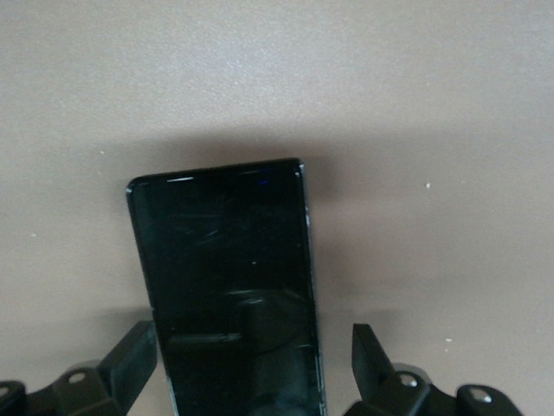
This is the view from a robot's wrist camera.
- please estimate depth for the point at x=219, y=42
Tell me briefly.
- Somewhere near 5.0 inches.
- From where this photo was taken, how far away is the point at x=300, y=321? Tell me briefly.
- Estimated at 5.6 inches.
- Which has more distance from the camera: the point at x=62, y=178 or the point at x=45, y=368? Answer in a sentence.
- The point at x=45, y=368 is more distant.
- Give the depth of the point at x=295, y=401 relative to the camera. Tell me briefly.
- 6.0 inches from the camera.
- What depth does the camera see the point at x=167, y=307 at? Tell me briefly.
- 5.5 inches or so.
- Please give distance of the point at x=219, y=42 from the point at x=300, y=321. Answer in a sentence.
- That's roughly 4.6 inches.
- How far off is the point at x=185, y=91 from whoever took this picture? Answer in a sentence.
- It's roughly 5.1 inches from the lens.
